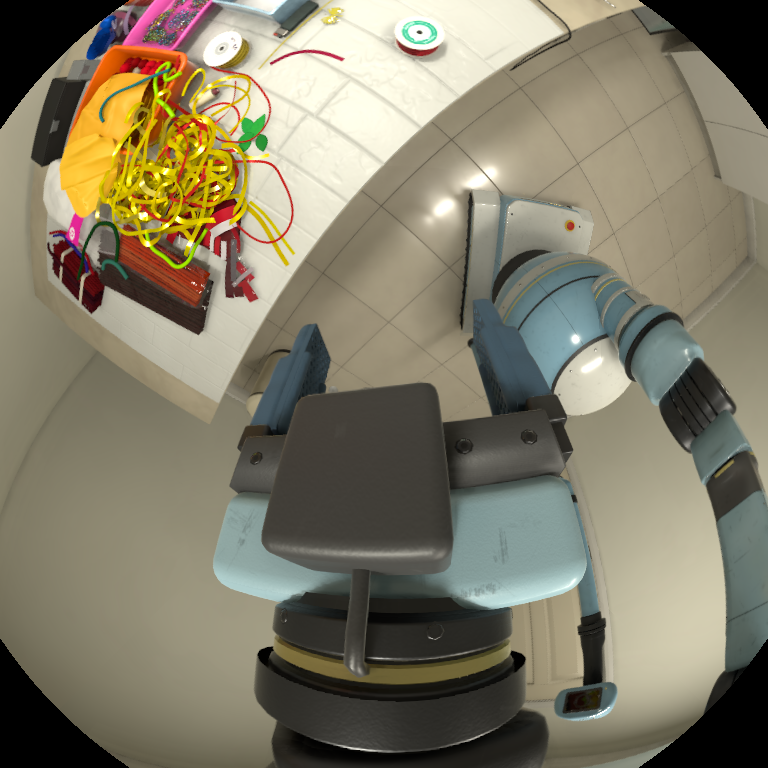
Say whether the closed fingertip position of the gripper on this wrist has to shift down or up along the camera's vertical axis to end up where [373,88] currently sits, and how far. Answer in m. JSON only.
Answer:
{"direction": "up", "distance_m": 0.364}

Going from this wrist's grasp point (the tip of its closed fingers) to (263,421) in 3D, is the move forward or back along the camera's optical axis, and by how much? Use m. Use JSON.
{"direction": "back", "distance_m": 0.053}

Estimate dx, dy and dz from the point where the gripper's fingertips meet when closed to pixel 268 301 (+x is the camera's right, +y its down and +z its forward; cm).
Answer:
(-22.0, -12.1, 31.0)

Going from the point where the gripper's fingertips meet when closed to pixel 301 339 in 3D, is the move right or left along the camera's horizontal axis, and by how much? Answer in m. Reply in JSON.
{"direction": "left", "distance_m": 0.051}

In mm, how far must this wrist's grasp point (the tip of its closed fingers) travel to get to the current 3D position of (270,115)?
398

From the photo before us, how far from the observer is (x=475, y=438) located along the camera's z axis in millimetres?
68

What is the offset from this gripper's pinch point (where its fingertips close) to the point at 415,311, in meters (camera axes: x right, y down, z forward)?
(0.145, -0.320, 1.149)

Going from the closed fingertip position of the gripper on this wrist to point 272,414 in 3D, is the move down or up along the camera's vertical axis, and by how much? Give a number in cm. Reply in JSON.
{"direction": "down", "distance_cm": 4.2}

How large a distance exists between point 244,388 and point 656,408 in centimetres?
274.1

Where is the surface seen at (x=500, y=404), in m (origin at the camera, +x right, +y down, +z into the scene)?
(0.048, 0.009, 0.108)

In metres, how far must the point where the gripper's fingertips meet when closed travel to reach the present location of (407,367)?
1.409

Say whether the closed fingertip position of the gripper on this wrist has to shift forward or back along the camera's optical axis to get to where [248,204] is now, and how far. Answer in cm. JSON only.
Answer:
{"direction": "forward", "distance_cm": 18.2}

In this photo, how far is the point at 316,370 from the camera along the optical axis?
144 millimetres

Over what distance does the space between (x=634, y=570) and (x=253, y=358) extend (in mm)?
2551

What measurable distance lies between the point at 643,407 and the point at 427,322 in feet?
5.039

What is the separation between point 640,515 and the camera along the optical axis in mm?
962

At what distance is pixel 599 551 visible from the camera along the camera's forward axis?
1054mm

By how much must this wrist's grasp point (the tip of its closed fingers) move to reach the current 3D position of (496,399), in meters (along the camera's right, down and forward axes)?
(0.043, 0.037, -0.039)

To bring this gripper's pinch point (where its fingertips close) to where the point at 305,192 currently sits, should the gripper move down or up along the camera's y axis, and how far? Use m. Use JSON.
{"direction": "up", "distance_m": 0.253}

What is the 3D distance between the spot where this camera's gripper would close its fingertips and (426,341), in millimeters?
1304
